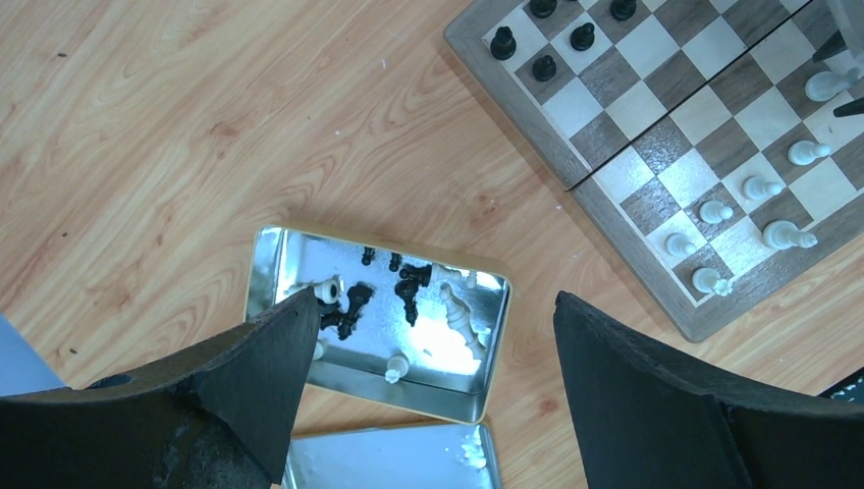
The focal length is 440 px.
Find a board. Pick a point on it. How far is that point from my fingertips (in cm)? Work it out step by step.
Where the fingertips would meet: pixel (435, 300), depth ≈ 14.9 cm
Board: pixel (721, 142), depth ≈ 29.4 cm
Forward = object depth - fingertip depth = 29.4 - 14.9 = 14.5 cm
Right of the fingertips ≈ 19.1 cm
Down from the fingertips ≈ -8.9 cm
Distance = sqrt(forward^2 + right^2 + down^2) = sqrt(14.5^2 + 19.1^2 + (-8.9)^2) = 25.6 cm
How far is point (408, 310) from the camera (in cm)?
35.9
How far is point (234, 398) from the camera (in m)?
0.09
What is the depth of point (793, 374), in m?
0.33
